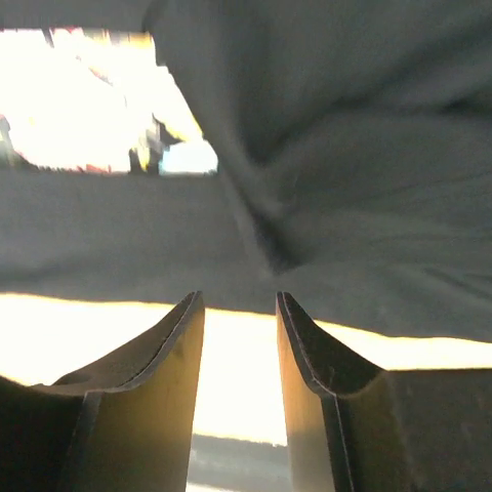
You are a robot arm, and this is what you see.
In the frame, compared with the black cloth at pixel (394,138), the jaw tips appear lower.
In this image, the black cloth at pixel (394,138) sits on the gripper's right.
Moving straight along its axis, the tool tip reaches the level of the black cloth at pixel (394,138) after 0.060m.
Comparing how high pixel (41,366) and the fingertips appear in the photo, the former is lower.
